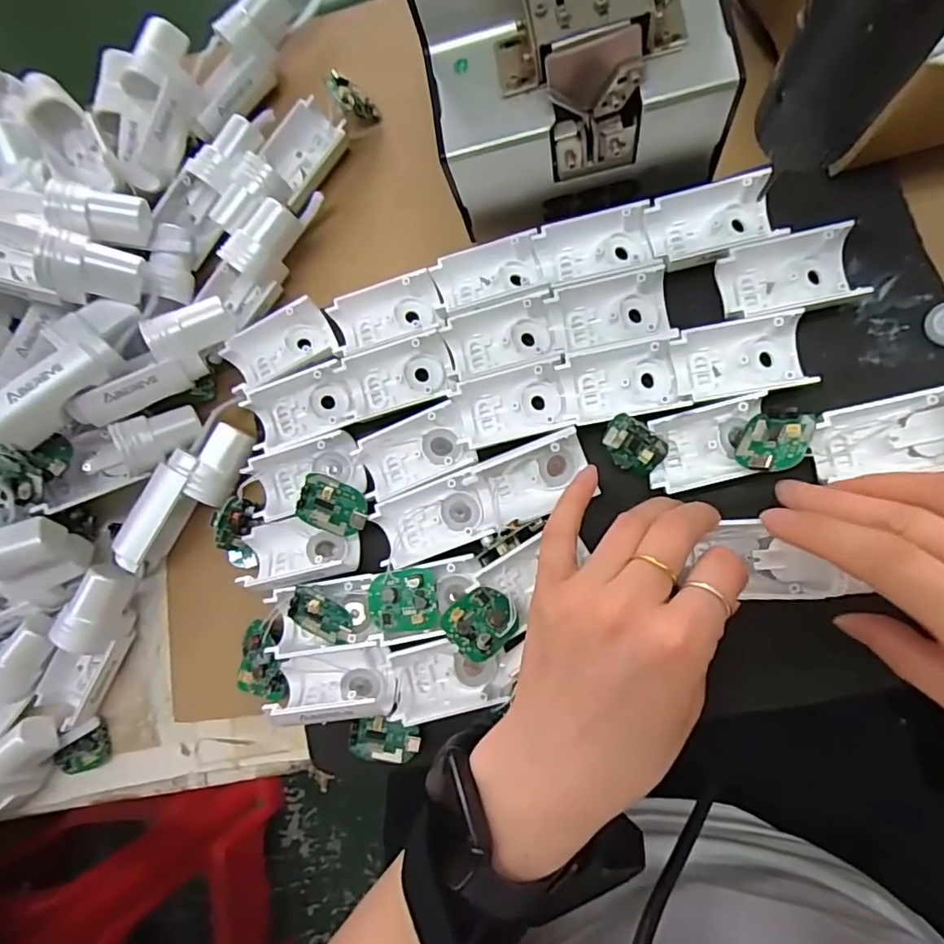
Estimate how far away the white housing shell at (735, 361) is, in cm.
26.8
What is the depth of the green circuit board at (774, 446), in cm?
25.1
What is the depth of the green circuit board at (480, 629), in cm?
26.4
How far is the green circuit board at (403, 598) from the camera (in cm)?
27.6
